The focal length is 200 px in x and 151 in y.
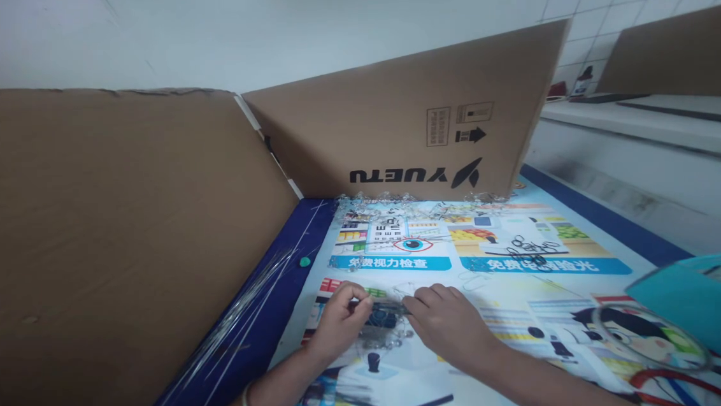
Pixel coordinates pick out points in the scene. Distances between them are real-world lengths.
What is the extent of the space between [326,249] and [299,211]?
0.26m

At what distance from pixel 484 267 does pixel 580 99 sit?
0.97m

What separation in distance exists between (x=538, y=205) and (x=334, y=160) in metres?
0.57

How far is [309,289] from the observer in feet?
1.33

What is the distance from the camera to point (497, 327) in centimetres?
30.3

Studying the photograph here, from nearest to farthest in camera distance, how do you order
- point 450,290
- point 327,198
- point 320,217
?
point 450,290 < point 320,217 < point 327,198

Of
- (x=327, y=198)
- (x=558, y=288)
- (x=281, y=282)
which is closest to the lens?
(x=558, y=288)

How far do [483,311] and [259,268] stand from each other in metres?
0.45

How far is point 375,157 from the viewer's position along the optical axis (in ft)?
1.81

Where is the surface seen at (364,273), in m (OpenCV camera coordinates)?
(0.007, 0.189, 0.419)

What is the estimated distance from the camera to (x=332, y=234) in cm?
54.1

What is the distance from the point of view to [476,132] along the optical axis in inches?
17.33

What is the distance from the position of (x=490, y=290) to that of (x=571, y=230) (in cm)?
27.3

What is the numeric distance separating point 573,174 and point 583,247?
41.6 centimetres

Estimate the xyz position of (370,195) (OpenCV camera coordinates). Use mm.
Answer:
(31, -33, 661)

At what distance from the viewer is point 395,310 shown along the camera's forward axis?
30.0 cm

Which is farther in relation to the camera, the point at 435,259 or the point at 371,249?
the point at 371,249

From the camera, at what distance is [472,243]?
44.8cm

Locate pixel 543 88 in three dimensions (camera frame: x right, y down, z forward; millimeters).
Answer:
(323, -269, 351)

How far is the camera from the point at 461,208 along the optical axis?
524 mm

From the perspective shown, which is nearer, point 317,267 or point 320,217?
point 317,267

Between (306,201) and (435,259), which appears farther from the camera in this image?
(306,201)

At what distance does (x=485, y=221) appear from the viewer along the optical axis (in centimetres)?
50.3
